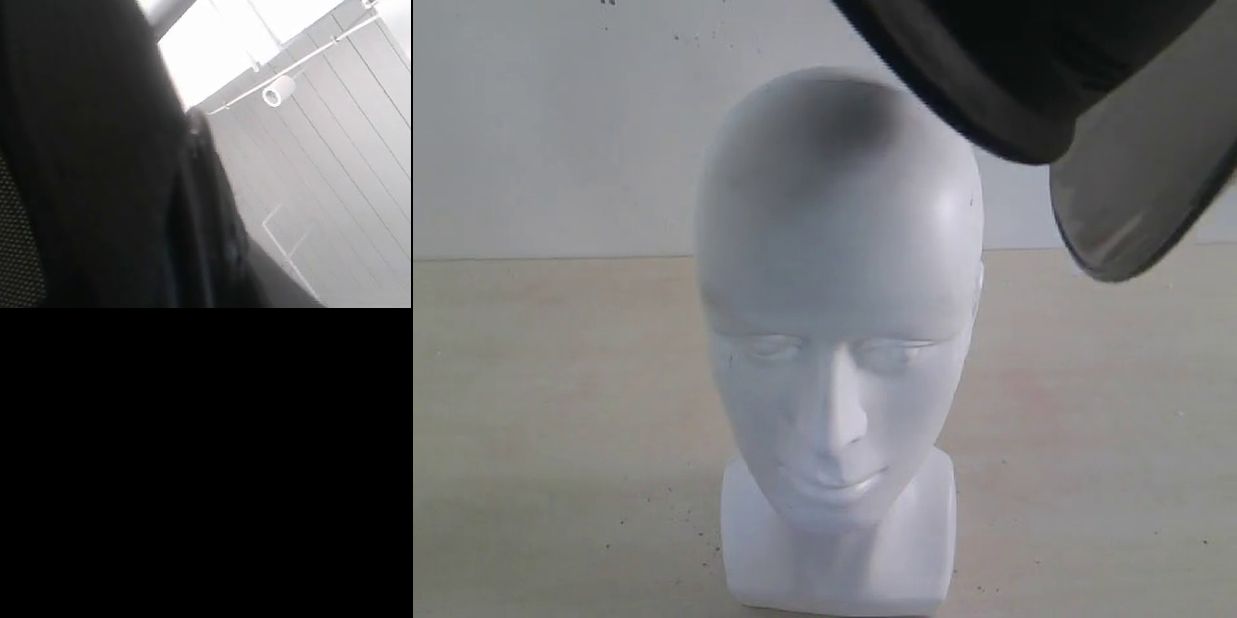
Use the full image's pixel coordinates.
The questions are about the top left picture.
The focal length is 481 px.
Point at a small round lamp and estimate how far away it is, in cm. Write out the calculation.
Position in the image: (278, 92)
Opposite edges: (266, 101), (292, 79)
Span in pixels = sqrt((292 - 266)**2 + (101 - 79)**2) = 34 px
True span ~ 17.4 cm
Distance = focal length * true span / span in pixels = 481 * 17.4 / 34 = 246.2 cm
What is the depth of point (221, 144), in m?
4.618
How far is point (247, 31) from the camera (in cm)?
266.8
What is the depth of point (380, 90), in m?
3.318
